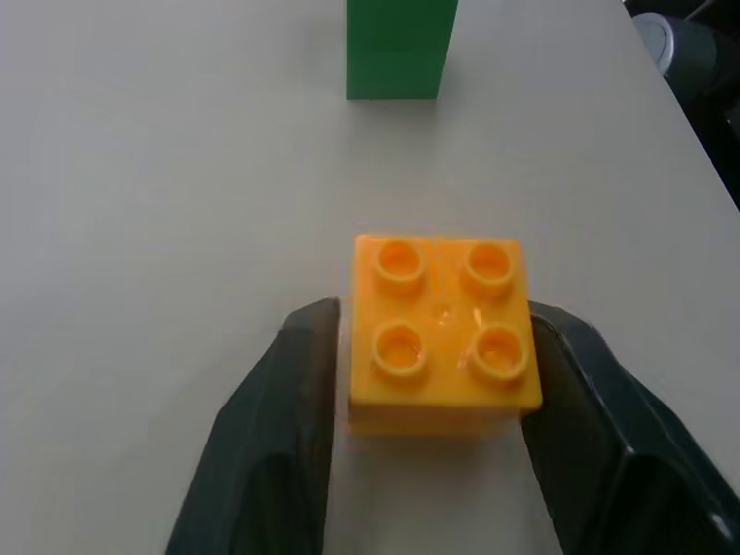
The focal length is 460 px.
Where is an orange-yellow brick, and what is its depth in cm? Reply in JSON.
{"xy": [445, 361], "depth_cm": 7.8}
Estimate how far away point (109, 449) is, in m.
0.098
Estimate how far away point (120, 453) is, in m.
0.097
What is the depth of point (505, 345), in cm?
7.8
